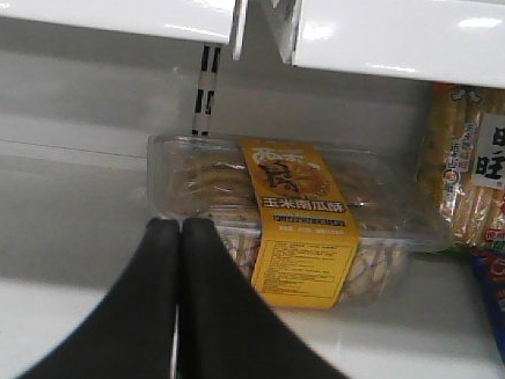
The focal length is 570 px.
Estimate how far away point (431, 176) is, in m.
0.563
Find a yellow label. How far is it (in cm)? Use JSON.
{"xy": [310, 228], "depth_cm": 42.5}
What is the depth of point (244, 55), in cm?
59.9
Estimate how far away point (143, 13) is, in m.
0.223
